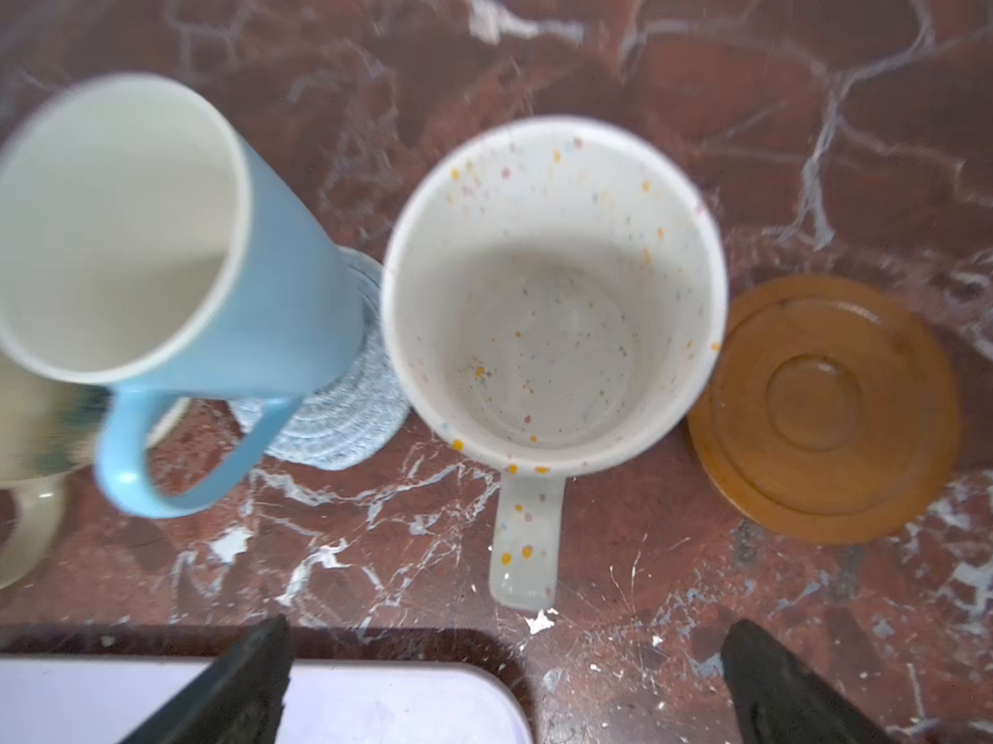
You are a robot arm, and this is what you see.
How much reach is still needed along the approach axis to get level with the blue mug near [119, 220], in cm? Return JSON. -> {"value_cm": 9.9}
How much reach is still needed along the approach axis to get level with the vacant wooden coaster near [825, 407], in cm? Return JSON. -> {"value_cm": 10.3}
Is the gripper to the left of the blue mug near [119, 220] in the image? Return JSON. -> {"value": false}
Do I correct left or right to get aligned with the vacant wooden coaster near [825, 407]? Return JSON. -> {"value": "right"}
